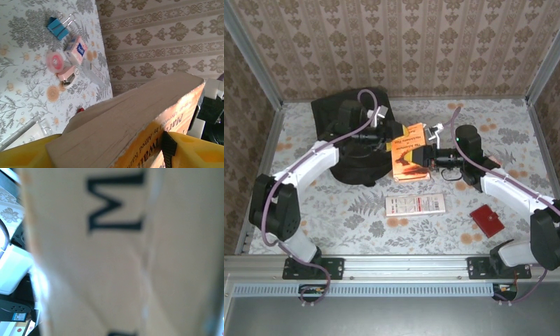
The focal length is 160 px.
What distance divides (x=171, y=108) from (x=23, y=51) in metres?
0.32

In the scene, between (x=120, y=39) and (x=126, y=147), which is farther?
(x=120, y=39)

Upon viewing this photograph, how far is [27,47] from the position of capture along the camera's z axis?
322 mm

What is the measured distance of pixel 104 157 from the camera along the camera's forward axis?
0.198ft

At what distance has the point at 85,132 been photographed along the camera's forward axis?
0.236ft

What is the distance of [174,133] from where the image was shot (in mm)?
85

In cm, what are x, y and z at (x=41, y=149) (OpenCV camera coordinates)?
(-3.2, 3.0, 7.3)

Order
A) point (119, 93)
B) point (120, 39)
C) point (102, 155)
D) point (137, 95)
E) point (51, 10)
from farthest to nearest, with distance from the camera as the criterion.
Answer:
point (119, 93) → point (120, 39) → point (51, 10) → point (137, 95) → point (102, 155)

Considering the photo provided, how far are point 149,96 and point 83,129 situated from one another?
0.140ft

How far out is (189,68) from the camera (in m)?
0.64

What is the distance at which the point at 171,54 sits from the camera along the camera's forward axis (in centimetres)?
64.4

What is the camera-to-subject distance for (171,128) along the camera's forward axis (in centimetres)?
9.9

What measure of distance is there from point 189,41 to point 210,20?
0.10 metres

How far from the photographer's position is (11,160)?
0.222ft

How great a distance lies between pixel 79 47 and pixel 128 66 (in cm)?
32.0

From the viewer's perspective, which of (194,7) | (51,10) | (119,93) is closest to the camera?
(51,10)

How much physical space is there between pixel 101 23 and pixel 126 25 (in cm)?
11.0

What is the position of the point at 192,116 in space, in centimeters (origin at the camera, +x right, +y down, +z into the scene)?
(7.1, 2.9, 14.1)

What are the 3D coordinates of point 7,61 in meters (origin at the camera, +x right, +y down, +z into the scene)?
(-0.185, -0.041, 0.281)

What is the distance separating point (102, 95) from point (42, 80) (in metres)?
0.31

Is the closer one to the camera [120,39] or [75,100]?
[75,100]

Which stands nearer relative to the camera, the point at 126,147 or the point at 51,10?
the point at 126,147

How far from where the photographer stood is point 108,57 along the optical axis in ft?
2.43
